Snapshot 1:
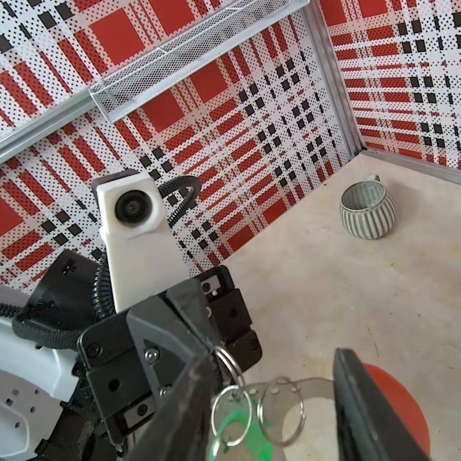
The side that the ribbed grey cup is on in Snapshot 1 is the right.
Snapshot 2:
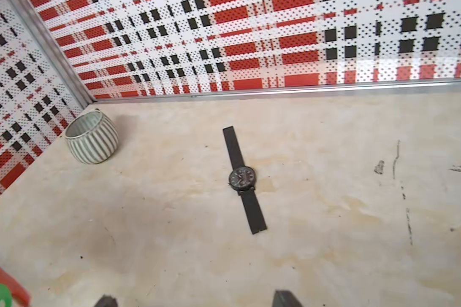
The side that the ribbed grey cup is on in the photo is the left.
